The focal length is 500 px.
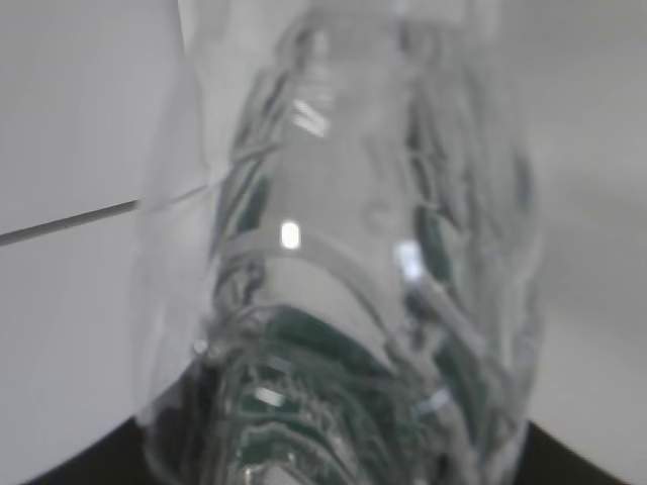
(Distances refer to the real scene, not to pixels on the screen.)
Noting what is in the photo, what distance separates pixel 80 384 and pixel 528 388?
343mm

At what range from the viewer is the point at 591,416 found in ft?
0.746

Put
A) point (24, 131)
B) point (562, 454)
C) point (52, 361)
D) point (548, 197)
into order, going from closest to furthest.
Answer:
point (562, 454) → point (548, 197) → point (24, 131) → point (52, 361)

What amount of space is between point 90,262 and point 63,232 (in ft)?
0.104

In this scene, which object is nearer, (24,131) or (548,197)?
(548,197)

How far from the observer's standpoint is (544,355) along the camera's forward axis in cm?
23.7

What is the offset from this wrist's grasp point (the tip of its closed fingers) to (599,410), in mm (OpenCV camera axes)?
(121, 51, 103)

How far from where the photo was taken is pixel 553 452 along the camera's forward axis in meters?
0.066

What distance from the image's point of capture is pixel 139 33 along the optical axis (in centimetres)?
37.5

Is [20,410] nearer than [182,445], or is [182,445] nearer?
[182,445]

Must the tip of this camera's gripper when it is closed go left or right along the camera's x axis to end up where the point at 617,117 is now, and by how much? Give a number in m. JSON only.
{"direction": "right", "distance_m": 0.107}

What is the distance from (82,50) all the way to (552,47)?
307 millimetres

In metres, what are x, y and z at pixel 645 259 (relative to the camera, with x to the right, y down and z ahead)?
(0.124, 0.013, 0.193)

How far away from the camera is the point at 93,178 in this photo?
37.3 centimetres

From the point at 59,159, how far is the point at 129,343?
6.55 inches

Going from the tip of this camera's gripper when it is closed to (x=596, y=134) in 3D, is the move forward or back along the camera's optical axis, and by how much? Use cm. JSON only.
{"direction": "forward", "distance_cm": 7.3}

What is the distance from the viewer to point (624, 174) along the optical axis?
0.623 ft

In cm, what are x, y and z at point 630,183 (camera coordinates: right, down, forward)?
(11.6, -1.6, 18.9)

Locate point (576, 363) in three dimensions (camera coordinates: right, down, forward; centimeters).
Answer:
(11.4, 6.2, 22.6)

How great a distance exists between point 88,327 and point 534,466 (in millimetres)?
402

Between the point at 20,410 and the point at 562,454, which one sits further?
the point at 20,410

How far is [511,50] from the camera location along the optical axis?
0.209m

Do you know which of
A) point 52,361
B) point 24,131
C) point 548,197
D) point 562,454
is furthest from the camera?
point 52,361

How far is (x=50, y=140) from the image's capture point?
0.350 m

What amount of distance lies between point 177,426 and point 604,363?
202mm

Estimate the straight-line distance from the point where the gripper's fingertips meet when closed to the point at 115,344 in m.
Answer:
0.355

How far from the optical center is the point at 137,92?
0.383 m
